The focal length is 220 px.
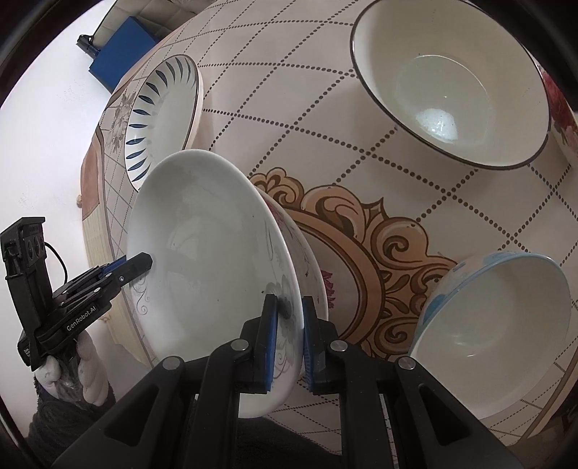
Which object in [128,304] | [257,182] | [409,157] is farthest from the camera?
[128,304]

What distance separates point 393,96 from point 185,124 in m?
0.21

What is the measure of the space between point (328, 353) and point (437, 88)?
0.18 metres

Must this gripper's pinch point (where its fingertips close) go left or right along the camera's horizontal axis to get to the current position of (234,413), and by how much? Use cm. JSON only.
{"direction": "left", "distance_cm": 1.7}

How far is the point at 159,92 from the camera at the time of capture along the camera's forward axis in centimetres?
21.7

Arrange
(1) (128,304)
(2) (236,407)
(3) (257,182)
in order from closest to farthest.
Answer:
(2) (236,407), (3) (257,182), (1) (128,304)

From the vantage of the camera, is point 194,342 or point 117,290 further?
point 194,342

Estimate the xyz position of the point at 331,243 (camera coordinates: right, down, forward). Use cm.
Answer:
(3.3, -0.1, 16.3)

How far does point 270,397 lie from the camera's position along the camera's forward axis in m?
0.11

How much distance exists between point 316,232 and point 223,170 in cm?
8.3

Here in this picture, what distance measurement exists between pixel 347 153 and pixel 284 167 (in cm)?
5.1

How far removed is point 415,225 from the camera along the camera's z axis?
132 mm

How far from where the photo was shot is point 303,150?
0.16 metres

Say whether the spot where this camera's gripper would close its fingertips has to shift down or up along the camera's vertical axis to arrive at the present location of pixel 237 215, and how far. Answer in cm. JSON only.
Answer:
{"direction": "up", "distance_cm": 5.6}

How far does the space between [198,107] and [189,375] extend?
206mm

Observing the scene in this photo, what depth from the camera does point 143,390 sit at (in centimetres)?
4.9

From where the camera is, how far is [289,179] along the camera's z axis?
0.551 ft

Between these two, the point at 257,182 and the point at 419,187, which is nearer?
the point at 419,187

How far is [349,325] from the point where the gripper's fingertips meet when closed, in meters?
0.07

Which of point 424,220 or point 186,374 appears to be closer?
point 186,374

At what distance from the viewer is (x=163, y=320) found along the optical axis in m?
0.20

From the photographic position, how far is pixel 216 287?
17.8cm

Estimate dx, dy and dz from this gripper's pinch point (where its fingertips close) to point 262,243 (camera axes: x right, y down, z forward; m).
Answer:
(-0.016, -0.038, 0.005)

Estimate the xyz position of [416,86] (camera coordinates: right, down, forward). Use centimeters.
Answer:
(9.1, -11.1, 10.6)

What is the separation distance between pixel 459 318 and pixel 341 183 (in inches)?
5.43

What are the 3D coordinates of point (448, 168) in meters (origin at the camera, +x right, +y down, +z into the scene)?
(0.107, -0.051, 0.112)

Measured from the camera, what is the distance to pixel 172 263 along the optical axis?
19.5 cm
